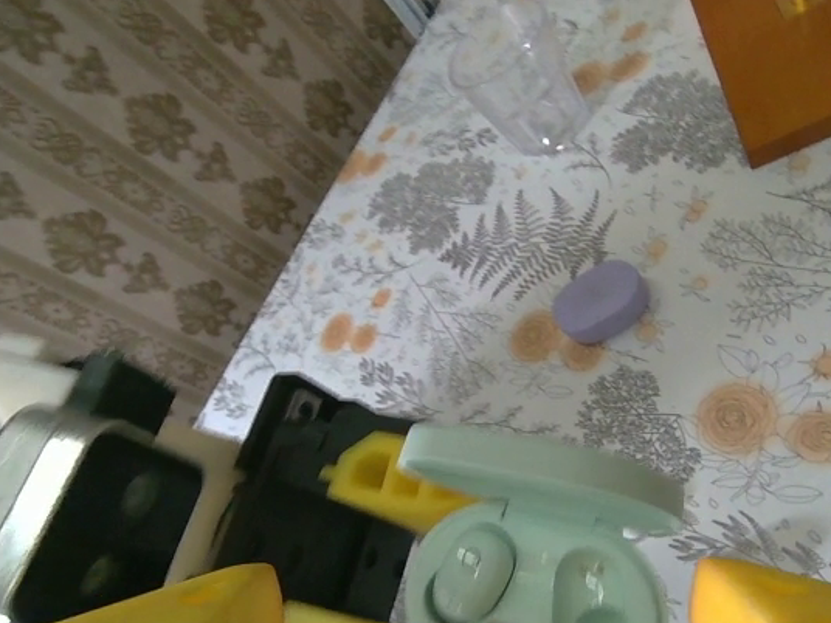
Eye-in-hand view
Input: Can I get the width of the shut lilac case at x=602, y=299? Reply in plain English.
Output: The shut lilac case at x=602, y=299 is approximately 5.9 centimetres in width.
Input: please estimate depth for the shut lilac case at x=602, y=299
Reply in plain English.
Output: The depth of the shut lilac case at x=602, y=299 is 37.1 centimetres.
